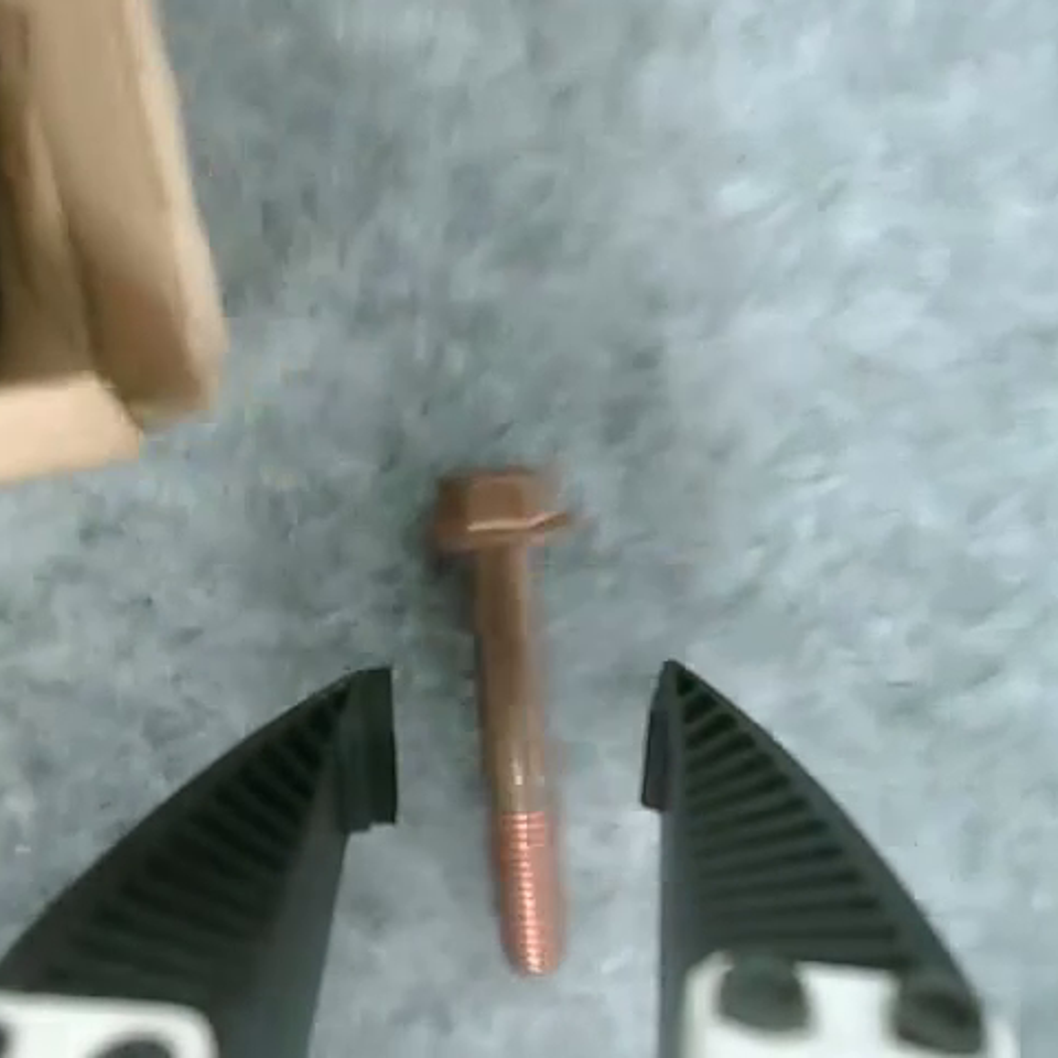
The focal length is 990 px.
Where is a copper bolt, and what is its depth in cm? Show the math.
Pixel: (492, 512)
Endpoints: (502, 470), (502, 915)
Apparent size = 915 - 470 = 445 px
Physical size ≈ 6.8 cm
Distance = focal length × physical size / apparent size = 990 × 6.8 / 445 = 15.1 cm
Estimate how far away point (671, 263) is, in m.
0.159
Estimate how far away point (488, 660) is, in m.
0.146
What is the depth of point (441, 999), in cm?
15.1
